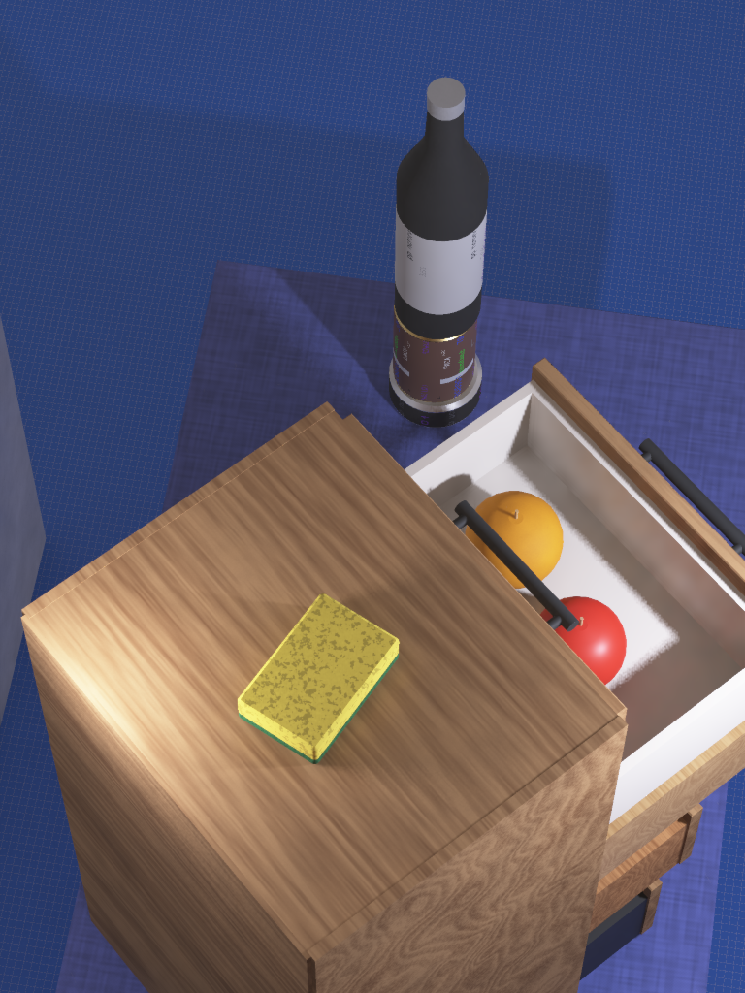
Work out how much farther the point at [90, 853] lies from the camera than the sponge located at [318, 678] does. Reply in plain English.
Answer:
0.35 m, approximately.
Let me know the depth of the bottle located at [440, 222]. Reply in plain English.
Answer:
Roughly 2.34 m from the viewpoint.
Along the viewing direction, how far away is the point at [413, 661]? Reply in plain English.
Answer:
About 1.88 m.
